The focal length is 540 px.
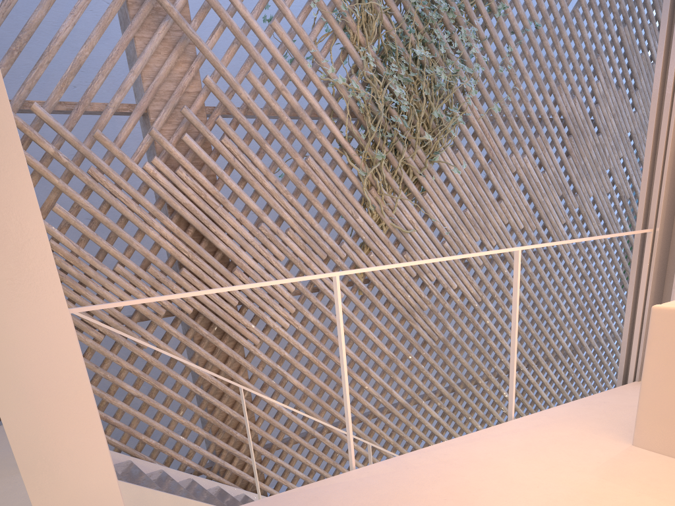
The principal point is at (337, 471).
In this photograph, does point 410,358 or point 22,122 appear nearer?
point 22,122

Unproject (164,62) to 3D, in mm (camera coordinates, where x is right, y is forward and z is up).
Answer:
(-686, 2149, 1620)

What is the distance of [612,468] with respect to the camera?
1.29 metres

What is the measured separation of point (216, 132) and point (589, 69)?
2409 mm

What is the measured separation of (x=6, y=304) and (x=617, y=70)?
4.29m

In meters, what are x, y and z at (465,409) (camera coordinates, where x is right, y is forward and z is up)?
(0.88, 3.74, 0.42)

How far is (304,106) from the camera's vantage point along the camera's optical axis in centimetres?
382

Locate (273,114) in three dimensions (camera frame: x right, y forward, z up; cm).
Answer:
(-29, 247, 162)

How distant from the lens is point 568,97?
3373mm

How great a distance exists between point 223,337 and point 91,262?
65 cm

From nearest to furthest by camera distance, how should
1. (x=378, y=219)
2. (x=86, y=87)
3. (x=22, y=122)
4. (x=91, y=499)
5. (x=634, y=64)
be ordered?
1. (x=91, y=499)
2. (x=22, y=122)
3. (x=378, y=219)
4. (x=86, y=87)
5. (x=634, y=64)

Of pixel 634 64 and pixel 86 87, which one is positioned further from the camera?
pixel 634 64

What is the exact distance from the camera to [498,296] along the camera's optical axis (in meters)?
3.51

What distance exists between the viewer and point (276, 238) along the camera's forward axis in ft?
8.31

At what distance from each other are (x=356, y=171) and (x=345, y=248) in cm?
181

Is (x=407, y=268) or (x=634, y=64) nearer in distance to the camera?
(x=407, y=268)

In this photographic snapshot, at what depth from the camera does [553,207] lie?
358cm

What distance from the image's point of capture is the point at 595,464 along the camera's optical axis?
1314 mm

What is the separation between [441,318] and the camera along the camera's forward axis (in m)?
3.28

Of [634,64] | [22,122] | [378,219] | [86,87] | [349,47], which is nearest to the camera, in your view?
[22,122]

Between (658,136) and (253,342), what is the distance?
1735mm

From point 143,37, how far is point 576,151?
109 inches

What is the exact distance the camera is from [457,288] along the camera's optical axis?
3.37 meters
